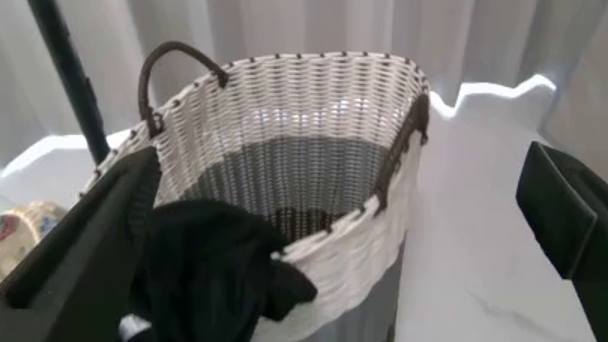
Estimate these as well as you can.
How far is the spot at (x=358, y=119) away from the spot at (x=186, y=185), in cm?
28.4 cm
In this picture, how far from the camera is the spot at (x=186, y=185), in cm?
69.1 cm
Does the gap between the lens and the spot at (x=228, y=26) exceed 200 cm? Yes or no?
no
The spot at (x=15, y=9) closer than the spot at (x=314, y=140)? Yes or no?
no
